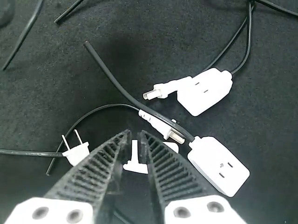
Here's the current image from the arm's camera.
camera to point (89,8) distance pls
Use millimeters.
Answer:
256 millimeters
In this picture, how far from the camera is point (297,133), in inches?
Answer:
8.2 inches
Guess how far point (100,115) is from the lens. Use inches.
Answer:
8.7 inches
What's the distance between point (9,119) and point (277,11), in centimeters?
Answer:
32.2 centimeters
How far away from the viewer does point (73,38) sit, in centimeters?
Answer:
24.6 centimeters
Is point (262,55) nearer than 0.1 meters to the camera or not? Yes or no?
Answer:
no
